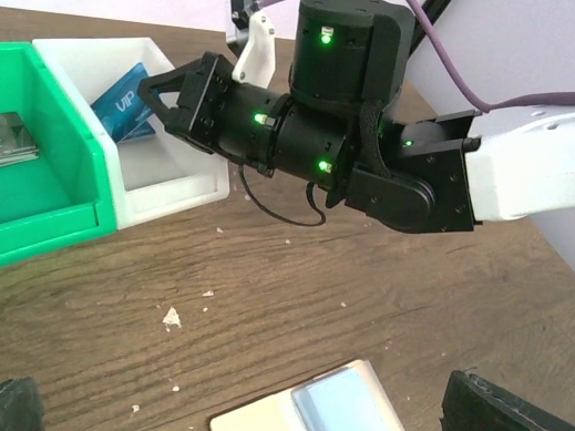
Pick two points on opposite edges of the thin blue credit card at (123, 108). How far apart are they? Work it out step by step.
Actual span ≈ 5.4 cm
Edge pixels: (116, 80), (131, 137)
Span in pixels = √((131 − 116)² + (137 − 80)²) = 59 px
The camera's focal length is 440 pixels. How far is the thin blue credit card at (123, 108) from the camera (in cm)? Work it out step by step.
Distance from the camera = focal length × actual span ÷ span in pixels = 440 × 5.4 ÷ 59 = 40.3 cm
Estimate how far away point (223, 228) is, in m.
0.437
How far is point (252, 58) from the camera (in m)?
0.340
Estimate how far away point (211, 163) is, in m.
0.417
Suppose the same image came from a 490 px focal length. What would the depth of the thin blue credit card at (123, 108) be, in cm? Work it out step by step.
Distance from the camera = focal length × actual span ÷ span in pixels = 490 × 5.4 ÷ 59 = 44.8 cm
